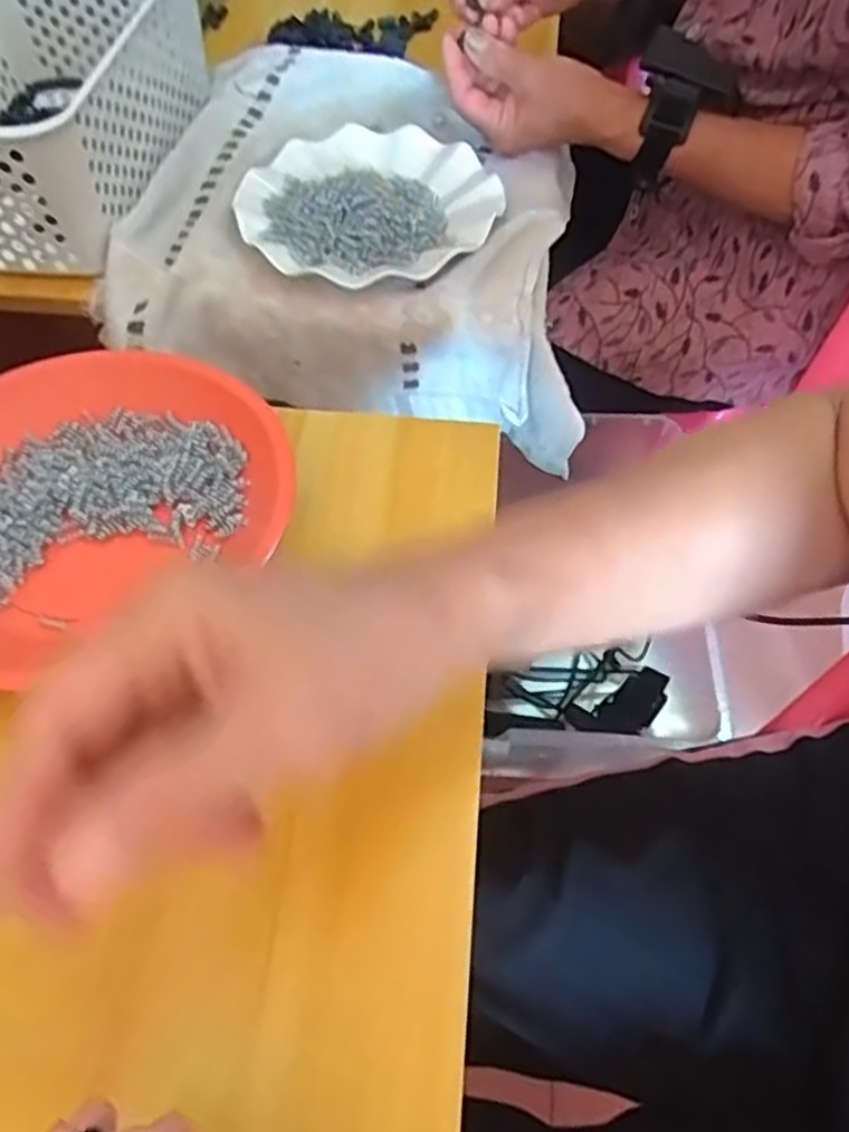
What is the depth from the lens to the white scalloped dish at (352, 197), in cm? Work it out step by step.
Opposite edges: (233, 206), (505, 206)
True size across the line of sight: about 19.7 cm
Apparent size = 505 - 233 = 272 px
Focal length: about 780 px
Distance from the camera = focal length * true size / apparent size = 780 * 19.7 / 272 = 56.5 cm
